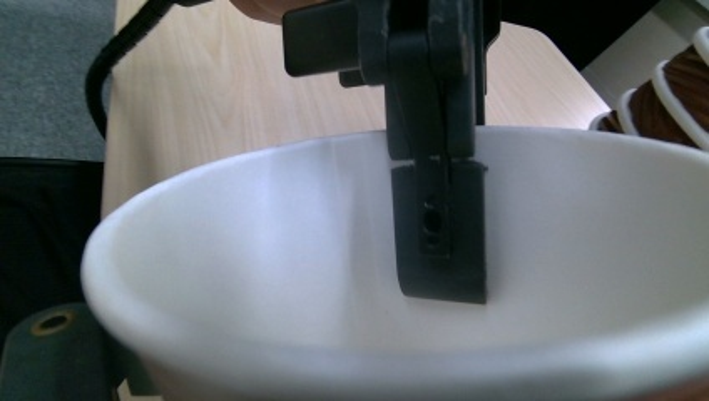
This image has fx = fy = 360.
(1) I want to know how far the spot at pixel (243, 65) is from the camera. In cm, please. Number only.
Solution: 30.3
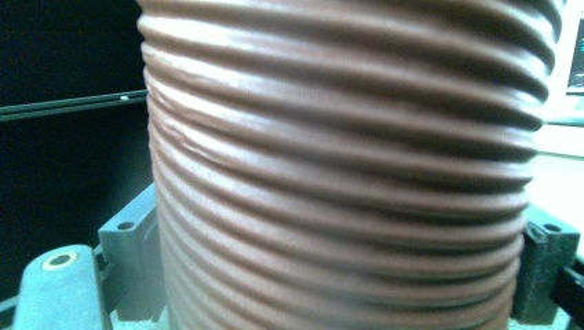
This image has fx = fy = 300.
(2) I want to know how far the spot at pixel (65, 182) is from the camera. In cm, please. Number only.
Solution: 103.8
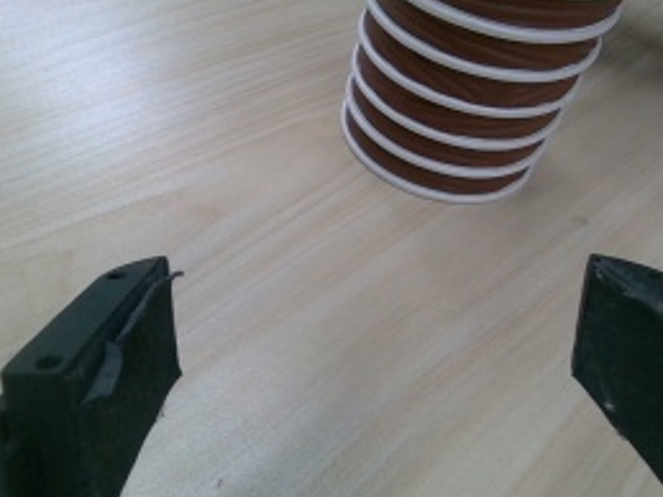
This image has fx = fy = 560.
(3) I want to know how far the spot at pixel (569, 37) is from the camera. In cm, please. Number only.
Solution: 17.3
